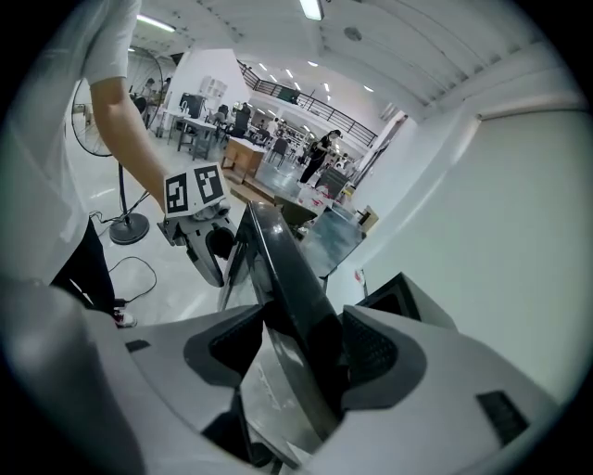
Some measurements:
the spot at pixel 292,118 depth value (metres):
5.792
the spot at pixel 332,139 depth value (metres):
2.740
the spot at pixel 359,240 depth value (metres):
1.415
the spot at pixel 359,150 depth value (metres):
5.865
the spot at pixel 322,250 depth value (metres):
1.583
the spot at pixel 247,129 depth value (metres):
3.050
